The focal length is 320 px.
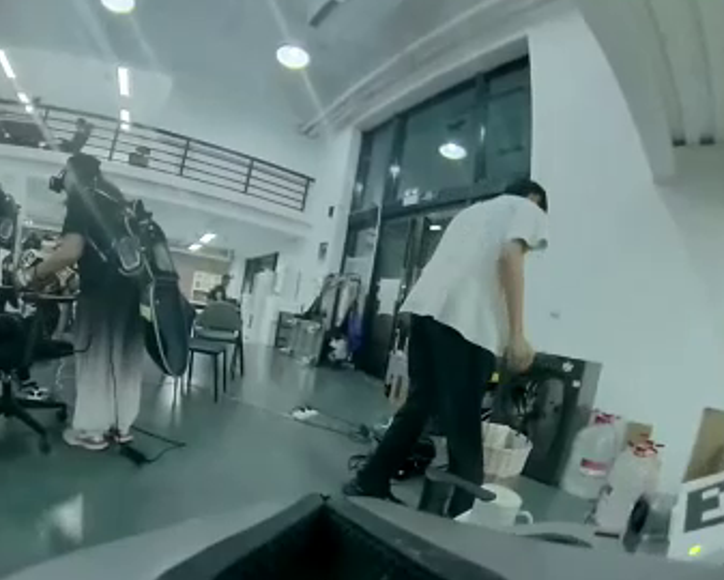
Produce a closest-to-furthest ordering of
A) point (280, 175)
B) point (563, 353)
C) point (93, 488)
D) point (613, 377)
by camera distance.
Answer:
point (93, 488)
point (613, 377)
point (563, 353)
point (280, 175)

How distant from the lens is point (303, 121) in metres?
6.557

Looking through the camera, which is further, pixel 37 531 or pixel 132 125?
pixel 132 125

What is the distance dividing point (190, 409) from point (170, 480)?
95.3 cm

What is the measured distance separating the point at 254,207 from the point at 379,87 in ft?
9.905

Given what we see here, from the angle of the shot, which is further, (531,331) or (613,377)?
(531,331)

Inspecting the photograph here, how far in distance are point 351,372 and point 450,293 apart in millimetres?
3788

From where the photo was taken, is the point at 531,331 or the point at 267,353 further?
the point at 267,353

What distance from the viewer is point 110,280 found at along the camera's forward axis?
1173 mm

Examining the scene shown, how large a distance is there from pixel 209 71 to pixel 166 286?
19.789 feet

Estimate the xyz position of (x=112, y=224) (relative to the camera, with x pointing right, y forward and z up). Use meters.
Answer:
(-1.021, 1.126, 0.310)

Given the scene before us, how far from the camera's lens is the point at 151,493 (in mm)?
967

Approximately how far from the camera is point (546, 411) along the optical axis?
1.895 metres

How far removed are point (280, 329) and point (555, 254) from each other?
15.155 ft

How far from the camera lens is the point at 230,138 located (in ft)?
18.796

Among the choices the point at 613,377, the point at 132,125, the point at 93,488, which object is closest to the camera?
the point at 93,488

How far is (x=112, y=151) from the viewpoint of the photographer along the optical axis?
4524 mm

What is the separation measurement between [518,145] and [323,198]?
3639 millimetres

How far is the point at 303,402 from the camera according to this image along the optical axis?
8.914 feet

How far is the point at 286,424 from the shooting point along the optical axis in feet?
6.947

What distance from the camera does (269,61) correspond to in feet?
16.975

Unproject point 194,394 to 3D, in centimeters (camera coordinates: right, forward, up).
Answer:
(-133.8, 228.1, -81.7)

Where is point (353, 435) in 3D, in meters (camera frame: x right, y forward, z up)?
(-0.045, 2.182, -1.041)
